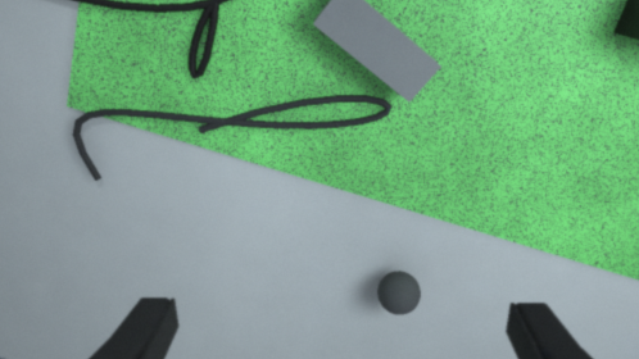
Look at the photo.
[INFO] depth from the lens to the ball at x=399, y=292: 44.9 centimetres
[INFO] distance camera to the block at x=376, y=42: 36.2 centimetres
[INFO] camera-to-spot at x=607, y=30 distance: 38.2 centimetres
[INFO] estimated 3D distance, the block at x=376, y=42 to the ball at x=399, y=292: 21.9 centimetres
